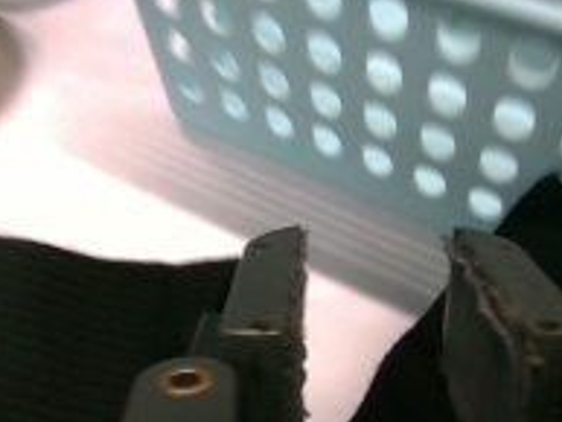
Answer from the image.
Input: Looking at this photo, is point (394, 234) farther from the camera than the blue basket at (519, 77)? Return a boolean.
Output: True
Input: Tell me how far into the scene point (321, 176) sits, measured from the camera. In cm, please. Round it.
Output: It's about 18 centimeters away.
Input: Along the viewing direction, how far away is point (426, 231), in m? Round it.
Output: I'd say 0.18 meters.
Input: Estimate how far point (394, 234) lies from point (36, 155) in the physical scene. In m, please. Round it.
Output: Roughly 0.11 meters in a straight line.
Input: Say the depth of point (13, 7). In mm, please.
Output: It's about 246 millimeters away.
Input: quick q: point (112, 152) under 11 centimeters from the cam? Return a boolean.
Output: False
